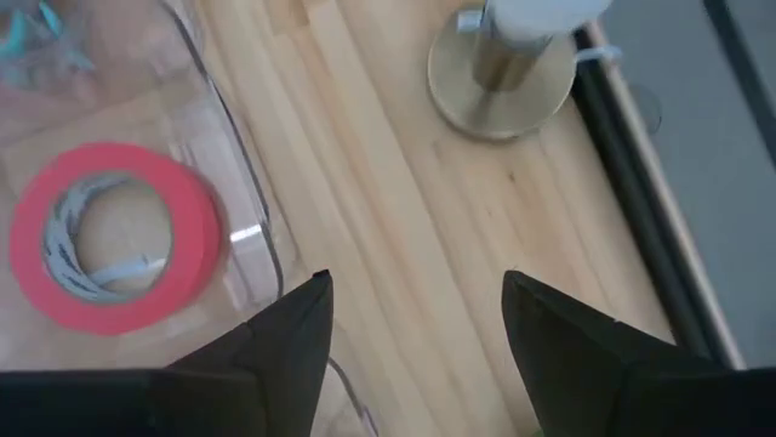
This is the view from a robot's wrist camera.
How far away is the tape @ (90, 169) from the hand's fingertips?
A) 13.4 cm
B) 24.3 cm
B
